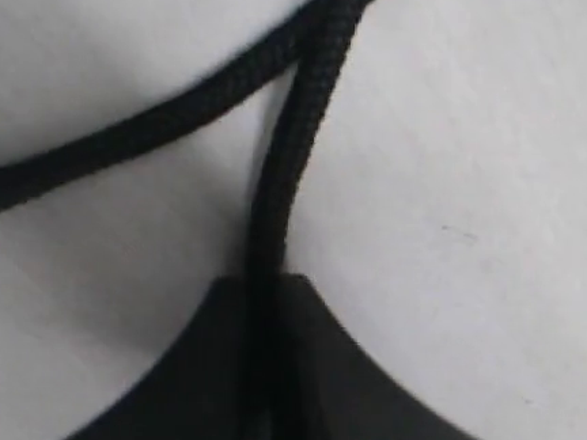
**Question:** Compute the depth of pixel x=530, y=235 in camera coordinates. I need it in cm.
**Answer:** Depth: 14.0 centimeters.

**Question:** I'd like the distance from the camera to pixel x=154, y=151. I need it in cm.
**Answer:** Approximately 11.5 centimeters.

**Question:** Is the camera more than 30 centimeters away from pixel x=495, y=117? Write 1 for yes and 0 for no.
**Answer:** 0

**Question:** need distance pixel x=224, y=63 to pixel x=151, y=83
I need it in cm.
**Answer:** Roughly 1.3 centimeters in a straight line.

